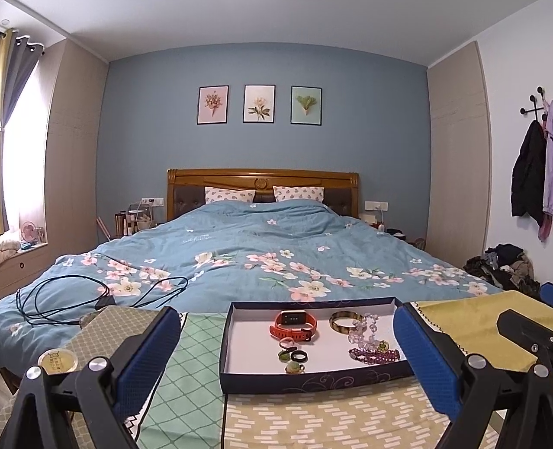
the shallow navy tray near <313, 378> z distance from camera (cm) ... 25.4
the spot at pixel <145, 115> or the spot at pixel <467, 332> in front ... spot at pixel <467, 332>
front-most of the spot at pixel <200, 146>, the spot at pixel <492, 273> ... spot at pixel <492, 273>
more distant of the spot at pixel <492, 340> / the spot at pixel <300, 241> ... spot at pixel <300, 241>
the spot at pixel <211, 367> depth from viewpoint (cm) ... 29.7
